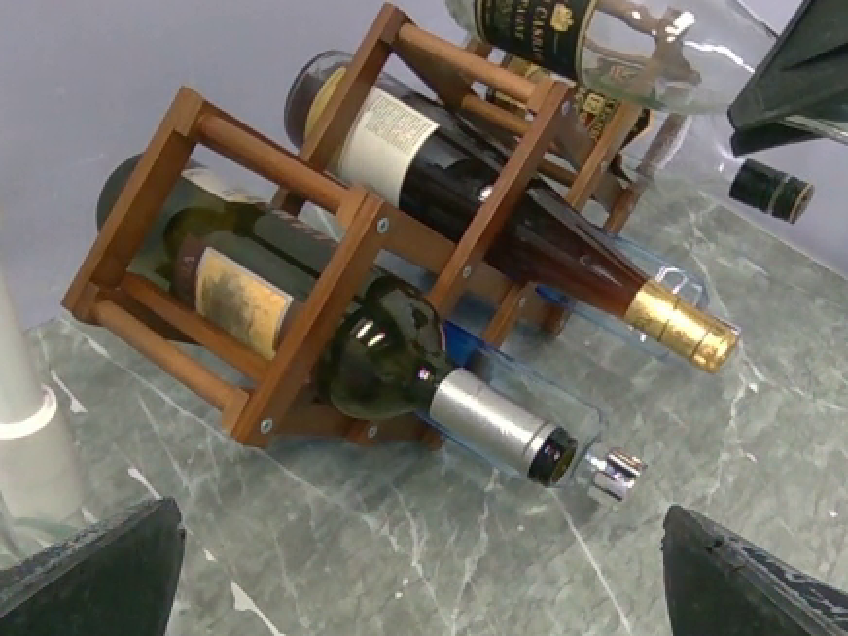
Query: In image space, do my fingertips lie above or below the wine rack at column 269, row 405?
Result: below
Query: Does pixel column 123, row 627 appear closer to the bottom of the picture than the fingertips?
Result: yes
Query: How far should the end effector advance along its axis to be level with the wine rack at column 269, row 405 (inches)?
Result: 6in
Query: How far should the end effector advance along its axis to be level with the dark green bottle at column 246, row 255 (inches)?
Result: 10in
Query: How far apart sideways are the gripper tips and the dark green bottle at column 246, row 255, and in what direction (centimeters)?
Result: left by 10cm
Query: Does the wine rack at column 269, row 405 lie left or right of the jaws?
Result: left
